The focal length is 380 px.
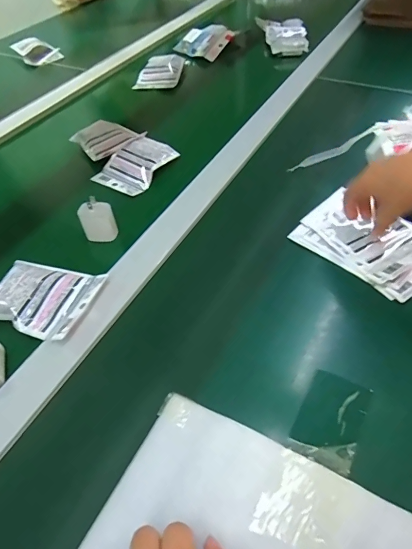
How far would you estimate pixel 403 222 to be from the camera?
1.595 ft

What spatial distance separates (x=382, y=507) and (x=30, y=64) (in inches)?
43.84

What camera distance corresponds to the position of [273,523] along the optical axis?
0.297m

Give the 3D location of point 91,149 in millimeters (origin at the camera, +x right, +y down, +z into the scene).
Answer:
(-198, -215, 655)

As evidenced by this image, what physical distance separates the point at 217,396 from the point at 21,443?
1.054 ft

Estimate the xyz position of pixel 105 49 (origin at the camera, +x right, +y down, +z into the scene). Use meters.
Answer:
(-0.317, -0.710, 1.200)

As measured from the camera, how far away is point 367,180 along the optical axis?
1.452 ft

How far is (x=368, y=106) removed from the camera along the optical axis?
32.77 inches

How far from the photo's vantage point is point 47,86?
38.80 inches

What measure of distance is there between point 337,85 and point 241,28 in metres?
0.840

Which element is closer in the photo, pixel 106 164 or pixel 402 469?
pixel 402 469

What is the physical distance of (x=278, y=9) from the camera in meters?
1.409

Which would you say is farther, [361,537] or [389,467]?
[389,467]

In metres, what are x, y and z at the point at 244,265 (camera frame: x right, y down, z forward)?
(0.072, -0.017, 0.710)

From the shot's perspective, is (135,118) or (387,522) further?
(135,118)

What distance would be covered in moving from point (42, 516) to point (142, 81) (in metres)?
0.837

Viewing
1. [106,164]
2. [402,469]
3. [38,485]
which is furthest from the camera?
[106,164]

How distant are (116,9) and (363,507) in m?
1.590

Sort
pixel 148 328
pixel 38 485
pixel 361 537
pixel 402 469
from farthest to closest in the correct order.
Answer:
1. pixel 148 328
2. pixel 38 485
3. pixel 402 469
4. pixel 361 537

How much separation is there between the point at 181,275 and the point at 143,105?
107.5 centimetres

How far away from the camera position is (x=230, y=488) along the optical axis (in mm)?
312

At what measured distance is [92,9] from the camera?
4.421 feet

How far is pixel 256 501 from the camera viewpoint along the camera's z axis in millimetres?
307
